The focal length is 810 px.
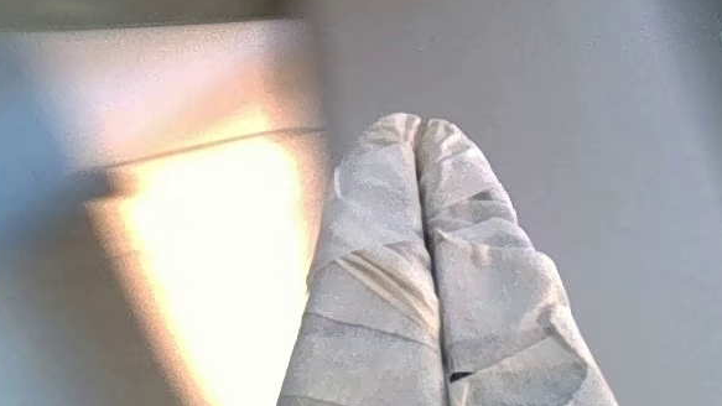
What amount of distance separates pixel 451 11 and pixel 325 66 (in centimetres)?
15.2

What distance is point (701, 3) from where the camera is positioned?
0.63 metres

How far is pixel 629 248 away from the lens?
71.1 cm

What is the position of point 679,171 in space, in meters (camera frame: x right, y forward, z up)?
(0.257, 0.673, 0.027)

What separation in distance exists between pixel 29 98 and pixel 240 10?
247mm

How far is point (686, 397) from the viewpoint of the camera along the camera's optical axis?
0.72 metres

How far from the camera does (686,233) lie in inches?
27.01

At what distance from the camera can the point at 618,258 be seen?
71.8 centimetres

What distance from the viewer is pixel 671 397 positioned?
731 millimetres

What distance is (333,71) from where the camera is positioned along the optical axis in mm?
811

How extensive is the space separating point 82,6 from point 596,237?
476 millimetres

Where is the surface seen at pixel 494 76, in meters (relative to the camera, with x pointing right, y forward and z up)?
(0.115, 0.722, 0.113)

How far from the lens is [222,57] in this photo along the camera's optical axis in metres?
0.81

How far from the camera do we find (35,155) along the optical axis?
73.9 centimetres

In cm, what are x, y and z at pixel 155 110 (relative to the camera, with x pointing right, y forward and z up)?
(-21.1, 82.0, 9.4)
